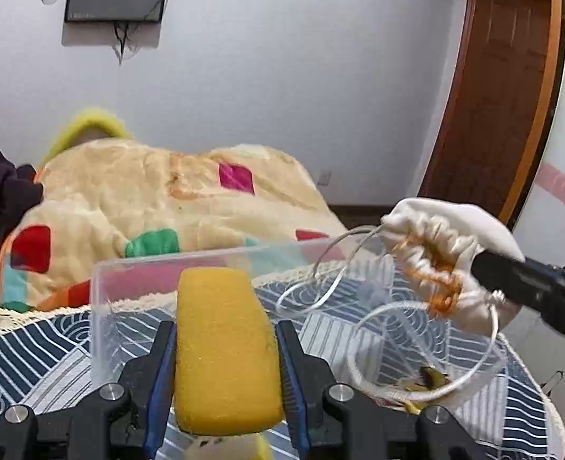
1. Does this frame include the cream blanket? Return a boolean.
True
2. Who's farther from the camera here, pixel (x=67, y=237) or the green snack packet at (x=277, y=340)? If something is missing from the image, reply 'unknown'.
unknown
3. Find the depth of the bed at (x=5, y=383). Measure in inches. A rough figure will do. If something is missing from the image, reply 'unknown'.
6
